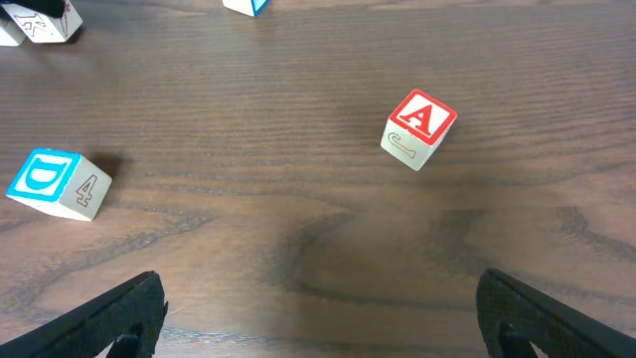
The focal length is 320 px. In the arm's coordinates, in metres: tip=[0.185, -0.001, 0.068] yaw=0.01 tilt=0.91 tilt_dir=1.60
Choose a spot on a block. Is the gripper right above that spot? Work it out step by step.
Block: pixel (61, 184)
Going straight down, the gripper lands at: (318, 317)
Offset right in the image ≈ -0.135 m
Offset up in the image ≈ 0.060 m
Image right, in the arm's axes = (cos(yaw), sin(yaw)) = (cos(0.01), sin(0.01)) = (1.000, 0.010)
Image up, in the arm's axes = (-sin(yaw), cos(yaw)) = (-0.010, 1.000)
Move = offset right * image right + offset up * image up = -0.135 * (1.000, 0.010) + 0.060 * (-0.010, 1.000) = (-0.136, 0.059) m
Target = tip + move = (0.185, -0.001) + (-0.136, 0.059) = (0.049, 0.058) m
Distance to move = sqrt((-0.136)^2 + 0.059^2) = 0.148 m
Lined up (within 0.02 m)? 0.148 >= 0.02, so no
